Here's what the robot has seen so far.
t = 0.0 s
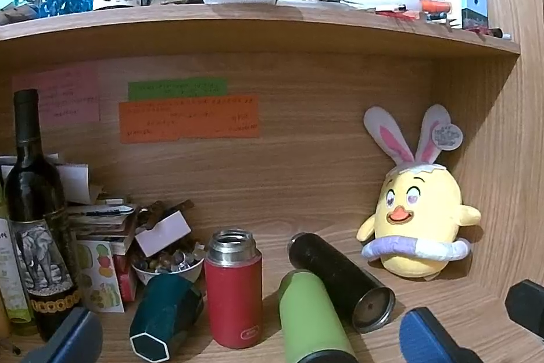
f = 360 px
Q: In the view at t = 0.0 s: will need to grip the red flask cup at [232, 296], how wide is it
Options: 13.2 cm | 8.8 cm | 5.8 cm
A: 5.8 cm
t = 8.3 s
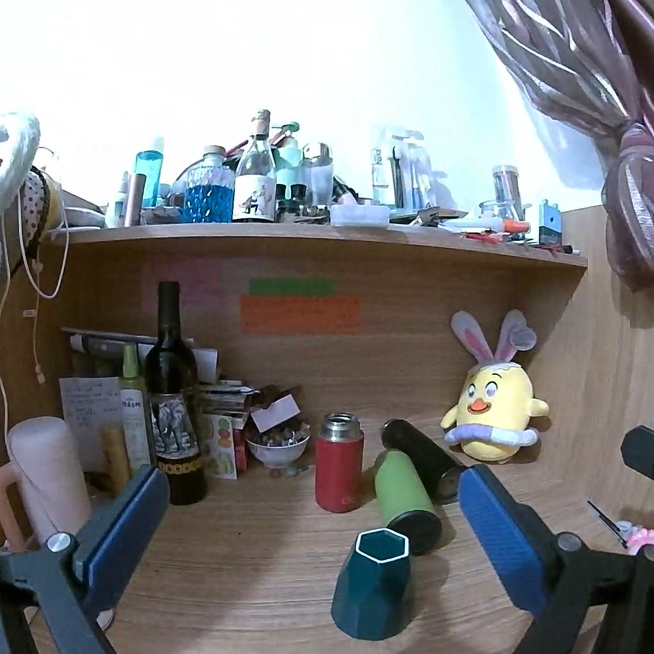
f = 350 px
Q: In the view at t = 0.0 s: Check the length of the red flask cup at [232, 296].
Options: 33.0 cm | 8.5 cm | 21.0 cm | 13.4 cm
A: 13.4 cm
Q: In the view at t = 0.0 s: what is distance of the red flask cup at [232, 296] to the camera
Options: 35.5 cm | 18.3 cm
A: 35.5 cm
